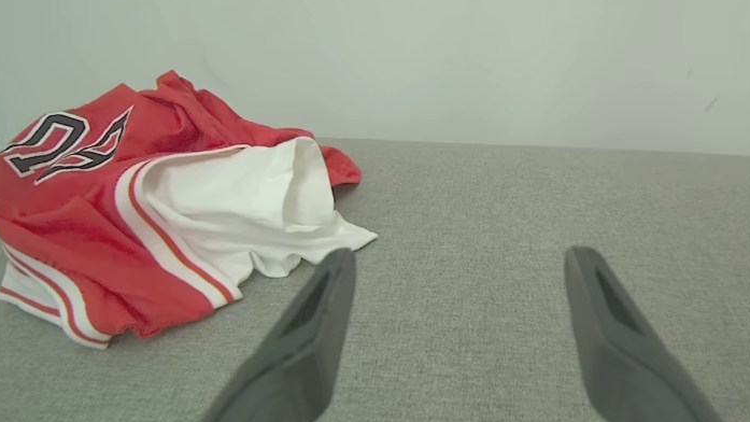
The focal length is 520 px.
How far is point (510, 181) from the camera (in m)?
0.380
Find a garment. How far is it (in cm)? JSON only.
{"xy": [149, 197], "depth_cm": 26.0}
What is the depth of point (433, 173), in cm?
39.7
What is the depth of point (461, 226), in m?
0.324
